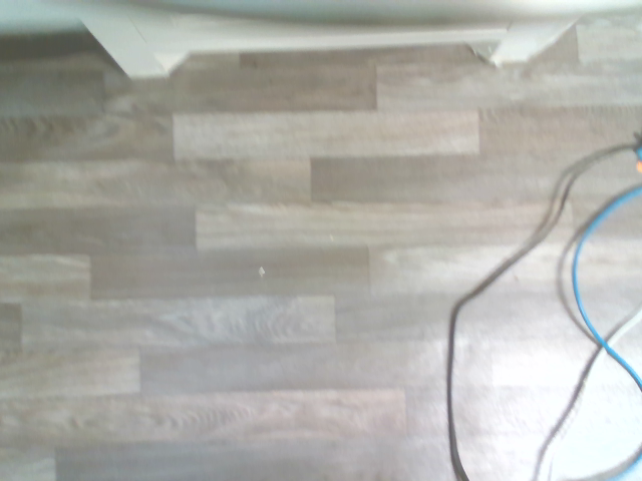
Question: Please verify whether the lens is less than 160 centimeters from the spot at pixel (138,190).
Answer: Yes

Question: Find the distance between the spot at pixel (541,77) and the spot at pixel (50,344).
Answer: About 79.1 centimeters, straight-line.

Question: How far apart are the spot at pixel (599,32) and the spot at pixel (194,303) in real space, point to point?
Answer: About 70.0 centimeters apart.

